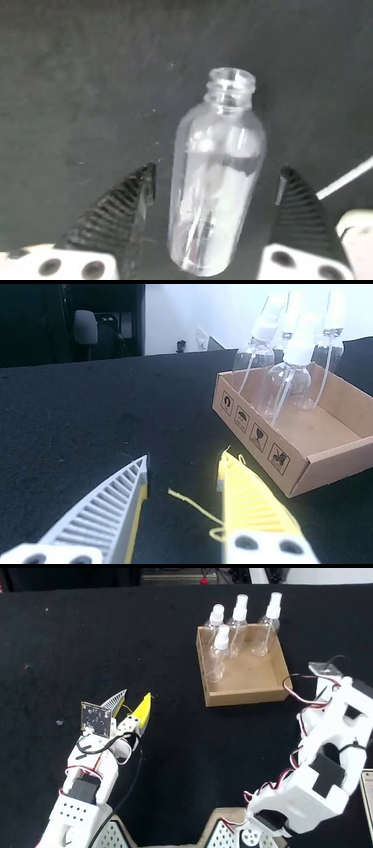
**Camera-to-point (336, 533) range?**
About 222 millimetres from the camera.

**Guess how far point (350, 406) is from the lens.**
Maybe 321 millimetres.

**From where this photo was taken, how far away is the box seen at (274, 450)?**
The camera is 241 millimetres from the box seen at (274, 450).

**From where this photo was taken, how far away is point (228, 352)?**
493 millimetres from the camera.

**Not the pixel distance, the real one: how far is the box seen at (274, 450) from point (42, 433)?**
Approximately 241 millimetres.

**Point (350, 406) from point (336, 533), distance?**
Best guess: 168 millimetres.

**What depth does the camera see point (42, 433) at?**
Around 292 millimetres.

**Roughly how far is point (154, 450) from point (370, 482) in the actual scene?**
Around 221 millimetres, point to point.

